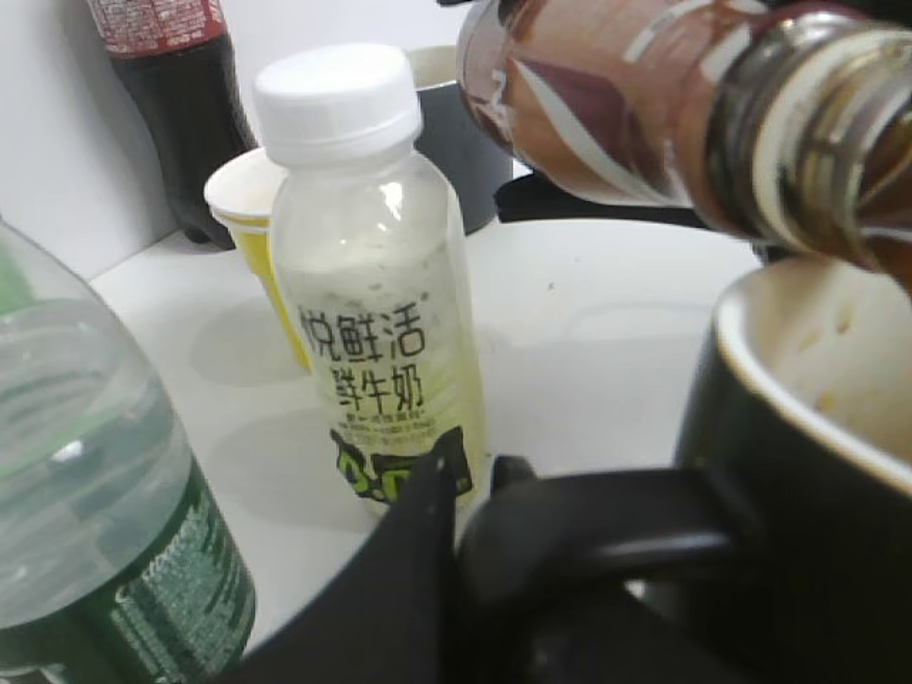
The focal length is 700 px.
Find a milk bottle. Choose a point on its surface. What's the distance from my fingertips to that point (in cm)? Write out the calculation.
Where the fingertips would meet: at (472, 524), depth ≈ 12.0 cm
Milk bottle: at (374, 284), depth ≈ 17.9 cm
Ahead = object depth - fingertip depth = 17.9 - 12.0 = 5.9 cm
Right of the fingertips ≈ -2.4 cm
Down from the fingertips ≈ -4.4 cm
Total distance = √(ahead² + right² + down²) = √(5.9² + (-2.4)² + (-4.4)²) = 7.7 cm
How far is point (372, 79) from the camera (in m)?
0.165
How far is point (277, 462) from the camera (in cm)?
26.5
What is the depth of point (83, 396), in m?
0.133
